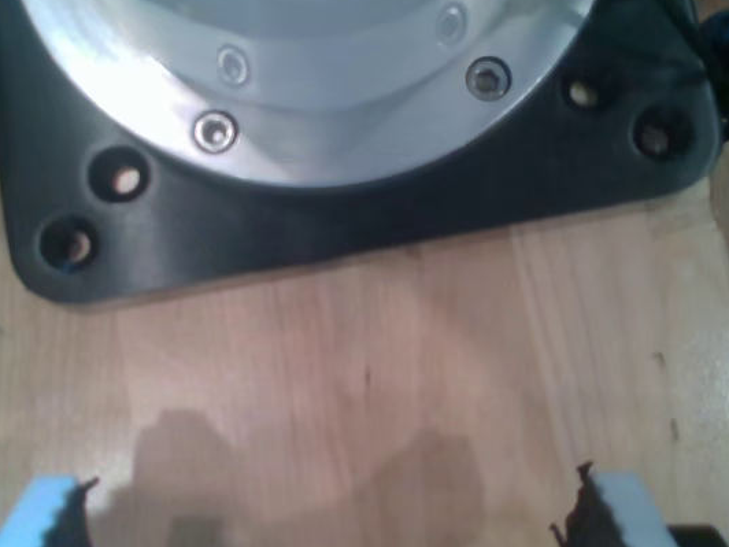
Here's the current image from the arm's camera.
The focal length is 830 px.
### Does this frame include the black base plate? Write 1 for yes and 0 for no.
1

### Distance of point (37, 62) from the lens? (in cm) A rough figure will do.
17 centimeters

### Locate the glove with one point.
Glove not visible

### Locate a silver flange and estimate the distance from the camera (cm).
(321, 88), 12 centimeters

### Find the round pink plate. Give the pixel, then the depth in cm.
No round pink plate visible

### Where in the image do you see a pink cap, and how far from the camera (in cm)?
Pink cap not found

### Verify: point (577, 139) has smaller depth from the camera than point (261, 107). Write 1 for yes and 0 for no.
0

